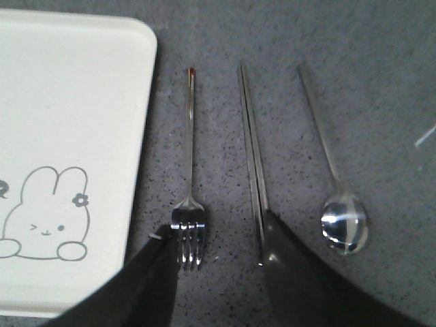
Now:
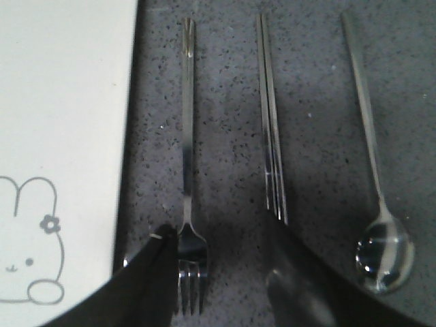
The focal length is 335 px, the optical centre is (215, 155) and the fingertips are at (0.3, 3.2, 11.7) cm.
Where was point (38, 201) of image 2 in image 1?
[72, 184]
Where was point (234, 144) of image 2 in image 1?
[223, 146]
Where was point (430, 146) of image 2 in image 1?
[372, 147]
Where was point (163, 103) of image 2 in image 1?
[171, 119]
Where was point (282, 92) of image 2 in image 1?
[258, 113]
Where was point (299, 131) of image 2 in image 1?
[272, 137]
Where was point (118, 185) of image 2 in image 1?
[135, 172]
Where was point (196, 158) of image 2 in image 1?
[195, 155]
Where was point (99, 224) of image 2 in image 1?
[119, 200]
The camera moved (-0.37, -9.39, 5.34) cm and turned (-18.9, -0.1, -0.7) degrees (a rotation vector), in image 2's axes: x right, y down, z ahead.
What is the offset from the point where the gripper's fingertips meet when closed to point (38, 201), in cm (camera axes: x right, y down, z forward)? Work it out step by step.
In image 1: (72, 184)
Lens distortion: small
Without the rotation = (72, 184) rotated by (18.9, 0.1, 0.7) degrees = (69, 70)
Shift in y = 70 − 201 = -131 px
Pixels from centre = 70 − 155 = -85 px
Depth = (focal length × move down − pixels from centre × move ahead) ÷ shift = (335 × (-9.39) − (-85) × 5.34) ÷ (-131) = (-3145.65 − (-453.9)) ÷ (-131) = -2691.75 ÷ (-131) = 20.5 cm
Right of the camera = (x − centre x) × depth ÷ focal length = (38 − 215) × 20.5 ÷ 335 = -10.8 cm
Down from the camera = (y − centre y) × depth ÷ focal length = (201 − 155) × 20.5 ÷ 335 = 2.8 cm
From the fingertips = (right, down, depth) − fingertips = (-10.8, 2.8, 20.5) − (0.3, 3.2, 11.7) = (-11.1, -0.4, 8.8) cm
Between the fingers? no
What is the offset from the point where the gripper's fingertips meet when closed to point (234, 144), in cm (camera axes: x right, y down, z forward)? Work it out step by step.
In image 1: (223, 146)
Lens distortion: small
Without the rotation = (223, 146) rotated by (18.9, 0.1, 0.7) degrees = (225, 30)
Shift in y = 30 − 144 = -114 px
Pixels from centre = 30 − 155 = -125 px
Depth = (focal length × move down − pixels from centre × move ahead) ÷ shift = (335 × (-9.39) − (-125) × 5.34) ÷ (-114) = (-3145.65 − (-667.5)) ÷ (-114) = -2478.15 ÷ (-114) = 21.7 cm
Right of the camera = (x − centre x) × depth ÷ focal length = (234 − 215) × 21.7 ÷ 335 = 1.2 cm
Down from the camera = (y − centre y) × depth ÷ focal length = (144 − 155) × 21.7 ÷ 335 = -0.7 cm
From the fingertips = (right, down, depth) − fingertips = (1.2, -0.7, 21.7) − (0.3, 3.2, 11.7) = (0.9, -3.9, 10.0) cm
Between the fingers? no
